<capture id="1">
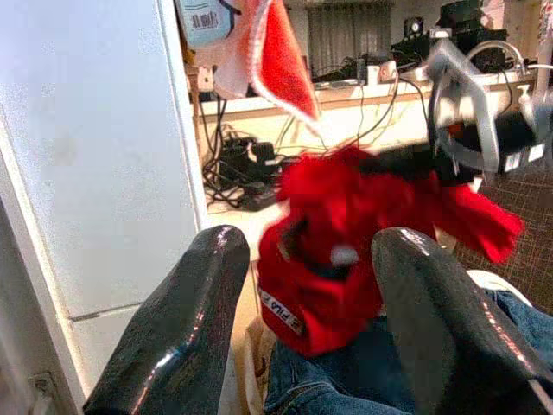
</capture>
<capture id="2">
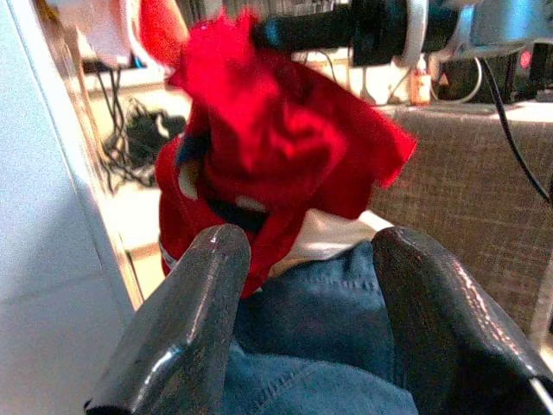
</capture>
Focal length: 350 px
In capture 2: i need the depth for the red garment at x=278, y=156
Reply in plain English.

Around 28.3 cm.

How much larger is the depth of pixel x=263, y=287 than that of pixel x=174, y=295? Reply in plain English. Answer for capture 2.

My estimate is 30.7 cm.

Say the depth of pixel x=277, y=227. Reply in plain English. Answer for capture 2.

About 33.9 cm from the camera.

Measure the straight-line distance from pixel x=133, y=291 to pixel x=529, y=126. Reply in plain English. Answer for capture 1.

I'd say 41.1 cm.

